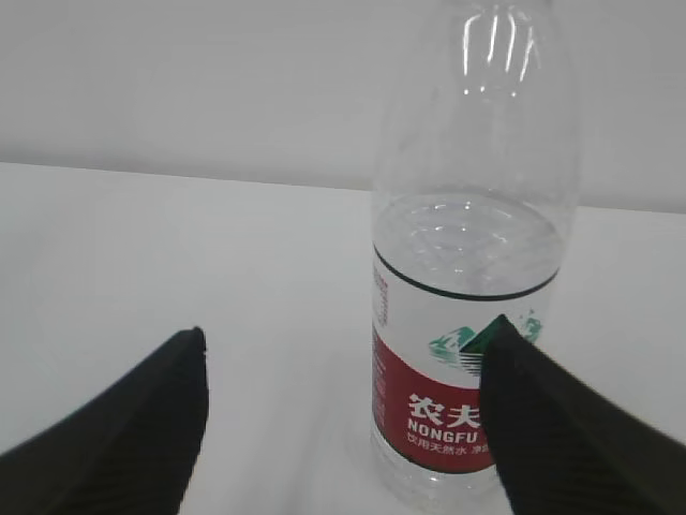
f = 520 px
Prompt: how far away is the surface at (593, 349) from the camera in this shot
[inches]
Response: 11.8 inches

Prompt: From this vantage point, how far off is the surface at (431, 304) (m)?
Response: 0.161 metres

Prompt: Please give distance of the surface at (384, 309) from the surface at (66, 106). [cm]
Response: 42.5 centimetres

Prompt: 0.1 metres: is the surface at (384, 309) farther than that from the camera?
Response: Yes

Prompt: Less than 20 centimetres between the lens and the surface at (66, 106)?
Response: No

